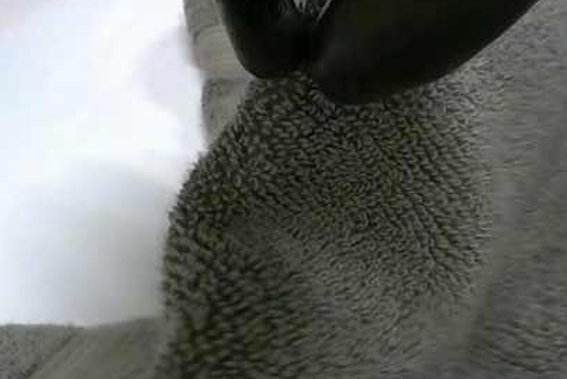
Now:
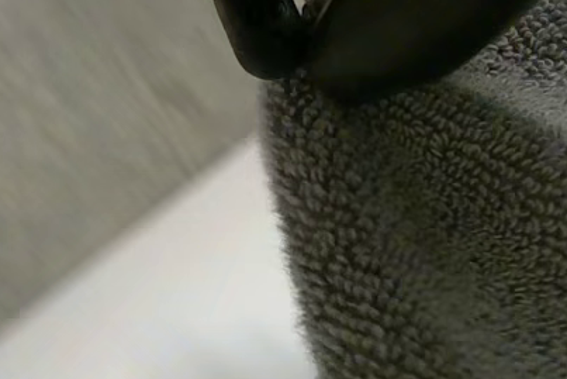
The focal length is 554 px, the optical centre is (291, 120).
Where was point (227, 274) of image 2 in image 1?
out of view
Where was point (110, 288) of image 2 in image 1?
out of view
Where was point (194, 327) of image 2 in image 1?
out of view
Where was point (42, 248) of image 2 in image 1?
out of view
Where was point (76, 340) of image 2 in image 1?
out of view
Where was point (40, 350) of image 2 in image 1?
out of view
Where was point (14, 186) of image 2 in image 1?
out of view
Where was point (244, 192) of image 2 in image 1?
out of view
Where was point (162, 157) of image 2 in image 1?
out of view
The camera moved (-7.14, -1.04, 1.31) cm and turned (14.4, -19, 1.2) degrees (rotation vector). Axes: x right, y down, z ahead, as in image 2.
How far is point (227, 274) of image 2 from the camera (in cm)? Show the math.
Same point in image 1: out of view, so can't triangulate
Estimated depth ≈ 44.8 cm
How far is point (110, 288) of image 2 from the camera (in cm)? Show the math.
Same point in image 1: out of view, so can't triangulate
Estimated depth ≈ 53.9 cm
